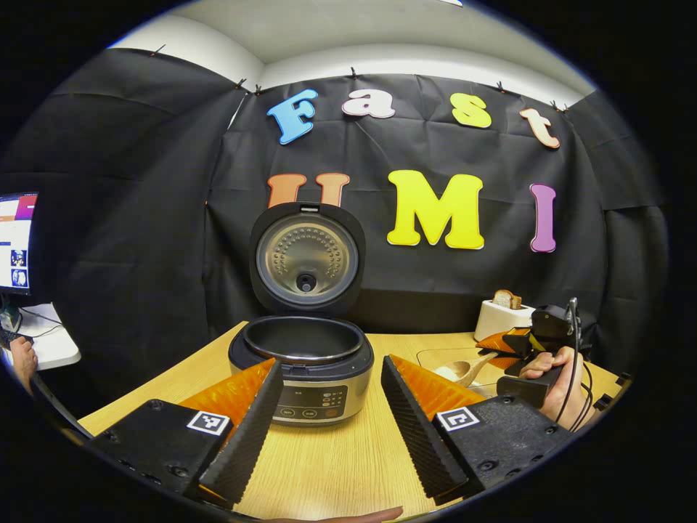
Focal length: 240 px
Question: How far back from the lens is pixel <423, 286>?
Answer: The camera is 75.0 cm from pixel <423, 286>.

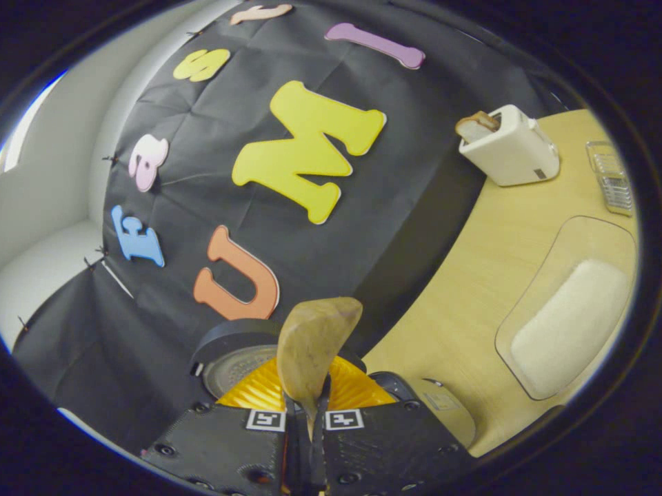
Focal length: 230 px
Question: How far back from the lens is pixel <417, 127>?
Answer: The camera is 46.6 cm from pixel <417, 127>.

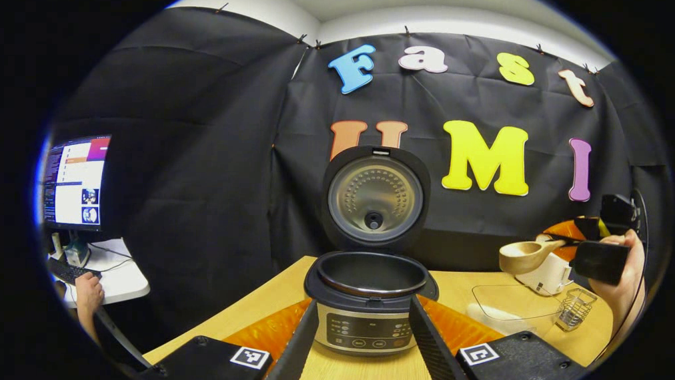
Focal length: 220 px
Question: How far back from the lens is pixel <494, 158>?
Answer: The camera is 60.0 cm from pixel <494, 158>.

